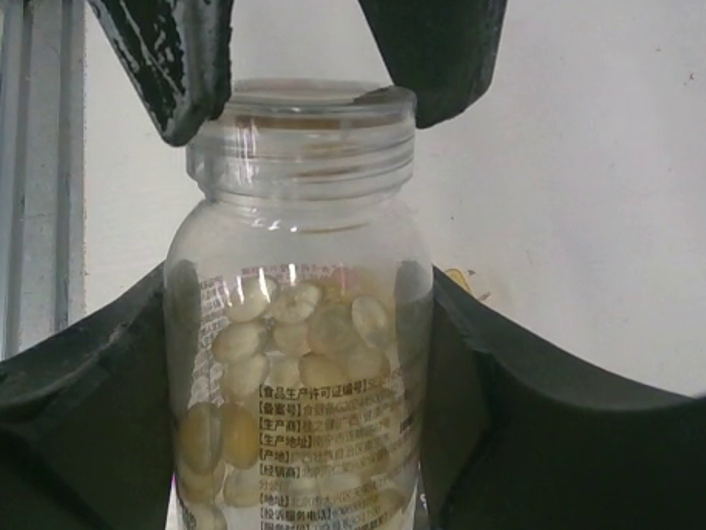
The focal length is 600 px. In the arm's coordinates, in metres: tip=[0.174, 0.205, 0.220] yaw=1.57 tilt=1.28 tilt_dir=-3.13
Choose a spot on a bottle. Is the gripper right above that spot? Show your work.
Bottle: at (303, 349)
Where the gripper would land: (299, 268)
Error right in the image ≈ 0.004 m
Error up in the image ≈ -0.027 m
Image right, in the arm's axes = (cos(yaw), sin(yaw)) = (cos(1.57), sin(1.57)) = (0.001, 1.000)
Image up, in the arm's axes = (-sin(yaw), cos(yaw)) = (-1.000, 0.001)
Move = error right * image right + error up * image up = 0.004 * (0.001, 1.000) + (-0.027) * (-1.000, 0.001) = (0.027, 0.004) m
Target = tip + move = (0.174, 0.205) + (0.027, 0.004) = (0.201, 0.209) m
Length of the move = sqrt(0.027^2 + 0.004^2) = 0.027 m
Lined up (within 0.02 m)? 0.027 >= 0.02, so no
